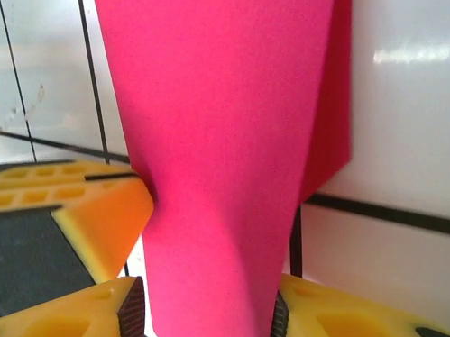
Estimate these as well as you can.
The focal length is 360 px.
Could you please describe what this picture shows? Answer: A bright pink, paper-like item is seen close up between yellow and black gripper fingers, above a glossy white surface with dark lines.
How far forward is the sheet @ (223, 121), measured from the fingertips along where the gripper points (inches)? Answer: 1.3
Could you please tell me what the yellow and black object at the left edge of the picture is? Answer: It appears to be a finger of the gripper.
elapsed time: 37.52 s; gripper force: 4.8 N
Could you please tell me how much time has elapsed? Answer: 37.52 s
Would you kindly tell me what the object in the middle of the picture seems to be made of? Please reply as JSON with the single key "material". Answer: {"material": "paper or thin card"}
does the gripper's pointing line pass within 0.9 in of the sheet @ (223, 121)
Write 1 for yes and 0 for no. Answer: 0
